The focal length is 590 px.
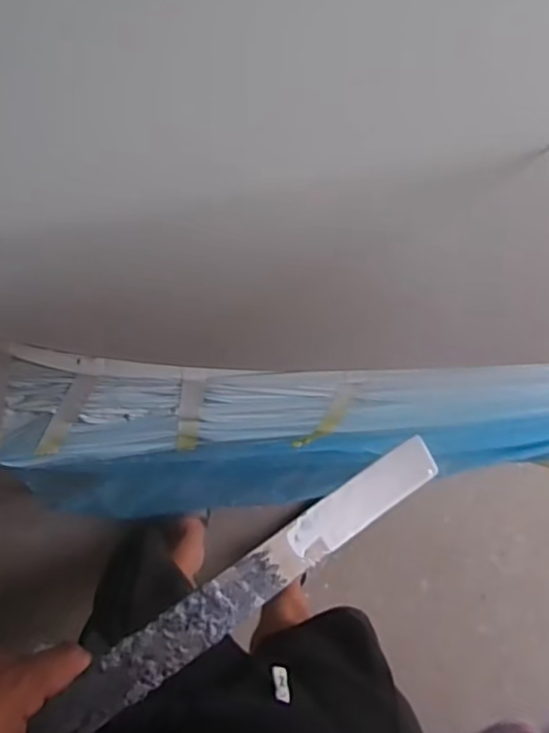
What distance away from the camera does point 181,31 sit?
0.373 metres

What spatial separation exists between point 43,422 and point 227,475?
0.837ft

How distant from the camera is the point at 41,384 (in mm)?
348

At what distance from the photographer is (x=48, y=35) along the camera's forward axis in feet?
1.013

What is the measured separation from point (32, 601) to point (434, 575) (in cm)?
85.1

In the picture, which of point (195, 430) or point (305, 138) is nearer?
point (195, 430)

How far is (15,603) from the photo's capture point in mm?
1256

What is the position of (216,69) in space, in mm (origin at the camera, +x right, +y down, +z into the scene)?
(-40, -207, 399)

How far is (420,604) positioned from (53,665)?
113.5 centimetres

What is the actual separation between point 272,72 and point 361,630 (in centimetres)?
70.8

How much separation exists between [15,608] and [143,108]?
1204mm

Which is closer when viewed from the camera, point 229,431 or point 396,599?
point 229,431

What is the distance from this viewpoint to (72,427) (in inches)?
15.16

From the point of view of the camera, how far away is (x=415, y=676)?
51.62 inches

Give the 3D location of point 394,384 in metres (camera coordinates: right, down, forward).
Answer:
(0.081, 0.011, 0.413)

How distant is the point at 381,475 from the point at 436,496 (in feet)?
3.180

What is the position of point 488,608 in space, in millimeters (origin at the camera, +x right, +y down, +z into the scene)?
(433, 489, 1286)

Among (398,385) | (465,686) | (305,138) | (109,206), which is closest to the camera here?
(109,206)

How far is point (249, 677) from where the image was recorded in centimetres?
56.7

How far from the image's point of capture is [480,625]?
1.293 m

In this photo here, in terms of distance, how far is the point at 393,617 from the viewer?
1334 mm

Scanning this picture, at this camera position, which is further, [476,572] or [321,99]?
[476,572]

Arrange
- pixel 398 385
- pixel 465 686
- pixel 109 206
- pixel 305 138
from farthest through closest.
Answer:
pixel 465 686 → pixel 305 138 → pixel 398 385 → pixel 109 206
